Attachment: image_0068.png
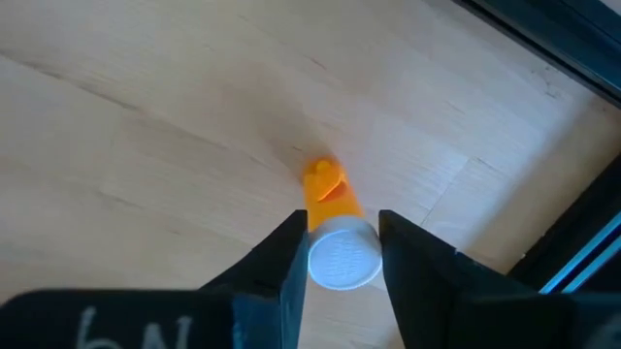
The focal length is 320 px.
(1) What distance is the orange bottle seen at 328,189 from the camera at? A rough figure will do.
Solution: 132mm
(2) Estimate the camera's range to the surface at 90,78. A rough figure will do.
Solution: 129mm
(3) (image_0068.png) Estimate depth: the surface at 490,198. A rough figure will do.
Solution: 164mm
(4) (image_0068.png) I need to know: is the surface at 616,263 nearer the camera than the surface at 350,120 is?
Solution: No
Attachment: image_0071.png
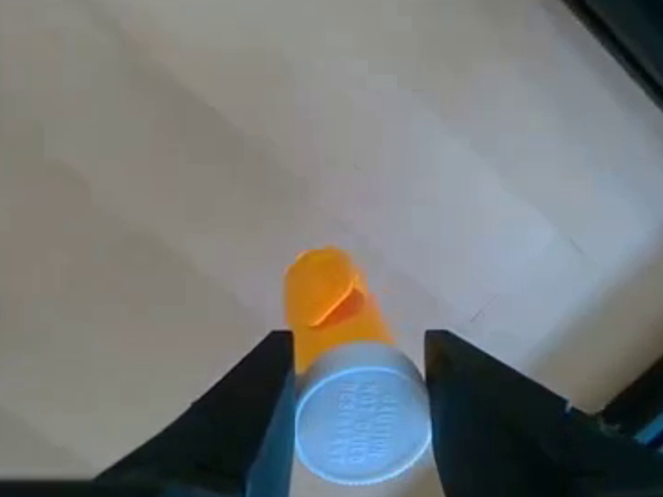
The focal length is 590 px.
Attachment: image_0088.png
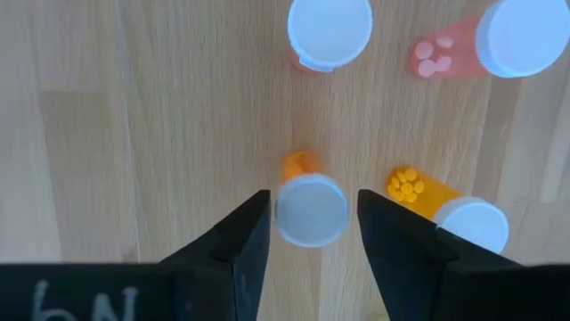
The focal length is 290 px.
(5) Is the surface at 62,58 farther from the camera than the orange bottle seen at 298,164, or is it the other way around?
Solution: The surface at 62,58
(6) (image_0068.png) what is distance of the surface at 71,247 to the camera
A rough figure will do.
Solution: 163mm
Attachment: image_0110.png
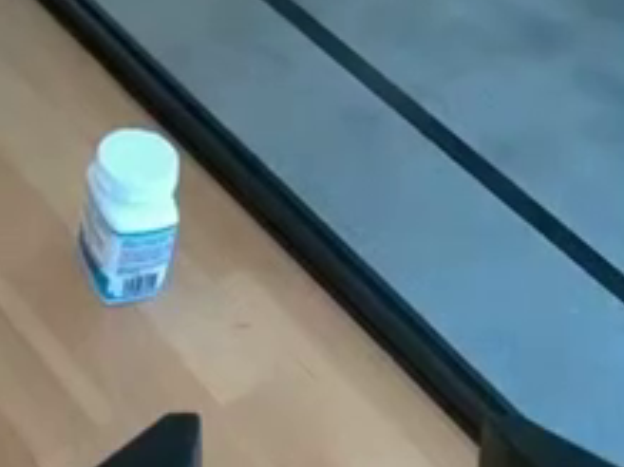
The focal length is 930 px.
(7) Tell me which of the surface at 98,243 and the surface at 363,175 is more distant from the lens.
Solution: The surface at 363,175
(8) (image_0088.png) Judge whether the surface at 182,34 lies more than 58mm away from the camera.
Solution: Yes
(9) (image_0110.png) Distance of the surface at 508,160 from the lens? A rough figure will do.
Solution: 2158mm
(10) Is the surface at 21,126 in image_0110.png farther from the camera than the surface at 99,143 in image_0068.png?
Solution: Yes
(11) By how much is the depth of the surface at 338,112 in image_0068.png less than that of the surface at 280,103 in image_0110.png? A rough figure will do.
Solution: 1924mm
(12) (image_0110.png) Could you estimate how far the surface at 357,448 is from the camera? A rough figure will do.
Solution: 463mm
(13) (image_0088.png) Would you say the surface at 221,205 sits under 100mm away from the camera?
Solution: No
